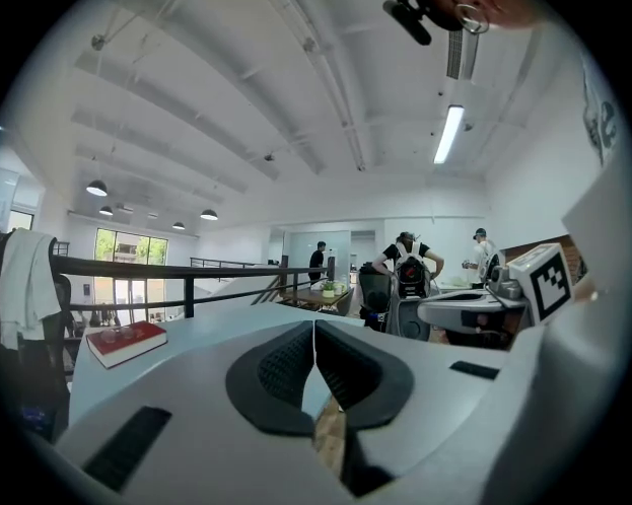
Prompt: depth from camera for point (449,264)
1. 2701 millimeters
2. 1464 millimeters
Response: 1

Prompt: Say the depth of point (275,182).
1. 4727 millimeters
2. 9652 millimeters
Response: 1

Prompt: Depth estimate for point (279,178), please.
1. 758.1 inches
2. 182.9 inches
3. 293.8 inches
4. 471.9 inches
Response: 2

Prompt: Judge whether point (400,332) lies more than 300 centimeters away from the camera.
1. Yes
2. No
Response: 2

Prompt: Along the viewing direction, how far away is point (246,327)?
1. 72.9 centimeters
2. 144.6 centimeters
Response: 1

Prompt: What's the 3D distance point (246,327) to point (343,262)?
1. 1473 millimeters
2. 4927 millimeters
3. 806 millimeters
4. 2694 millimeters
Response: 2

